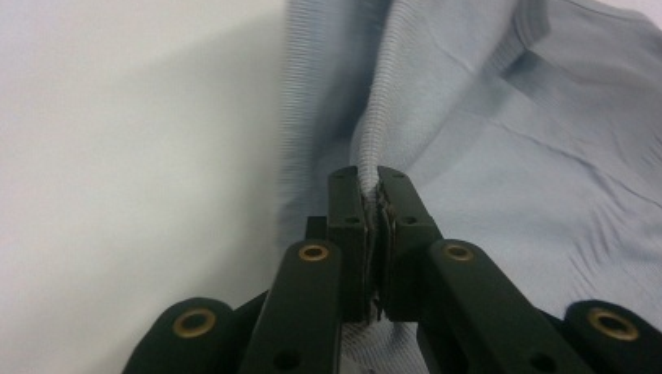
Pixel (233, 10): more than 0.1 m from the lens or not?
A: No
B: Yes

B

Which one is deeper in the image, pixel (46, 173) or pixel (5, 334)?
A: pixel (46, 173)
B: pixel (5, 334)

A

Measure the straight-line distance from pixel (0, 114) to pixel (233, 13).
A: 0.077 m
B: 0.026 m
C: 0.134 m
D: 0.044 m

C

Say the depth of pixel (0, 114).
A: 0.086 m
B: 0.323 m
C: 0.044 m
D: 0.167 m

D

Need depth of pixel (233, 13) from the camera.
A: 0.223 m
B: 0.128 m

A

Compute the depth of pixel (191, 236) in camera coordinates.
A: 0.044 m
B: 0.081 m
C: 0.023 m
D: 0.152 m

D

